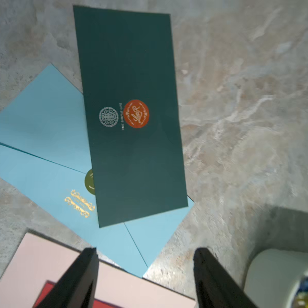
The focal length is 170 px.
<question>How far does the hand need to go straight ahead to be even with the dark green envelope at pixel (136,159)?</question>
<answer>117 mm along the approach axis.</answer>
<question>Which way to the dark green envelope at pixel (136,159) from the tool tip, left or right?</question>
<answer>For the dark green envelope at pixel (136,159), it's left.</answer>
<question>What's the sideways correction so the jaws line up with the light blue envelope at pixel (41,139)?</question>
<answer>That's 107 mm left.</answer>
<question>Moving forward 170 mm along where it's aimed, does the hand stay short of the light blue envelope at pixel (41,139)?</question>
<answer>no</answer>
